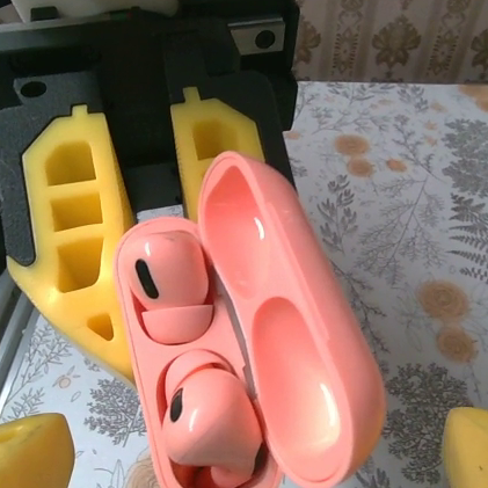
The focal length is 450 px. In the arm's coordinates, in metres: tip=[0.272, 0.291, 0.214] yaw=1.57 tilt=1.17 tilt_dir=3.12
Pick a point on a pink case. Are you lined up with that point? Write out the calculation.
Pink case: at (320, 402)
Going straight down, the gripper lands at: (258, 432)
Gap right in the picture: about 0.008 m
Gap up in the picture: about -0.006 m (as if seen from straight overhead; perspective puts the point's pixel above the landing spot)
Picture right, in the arm's axes = (cos(yaw), sin(yaw)) = (cos(1.57), sin(1.57)) = (0.001, 1.000)
Picture up, in the arm's axes = (-sin(yaw), cos(yaw)) = (-1.000, 0.001)
Move = gap right * picture right + gap up * picture up = 0.008 * (0.001, 1.000) + (-0.006) * (-1.000, 0.001) = (0.006, 0.008) m
New position = tip + move = (0.272, 0.291) + (0.006, 0.008) = (0.278, 0.299) m
Length of the move = sqrt(0.006^2 + 0.008^2) = 0.010 m
Lined up (within 0.02 m)? 0.010 < 0.02, so yes
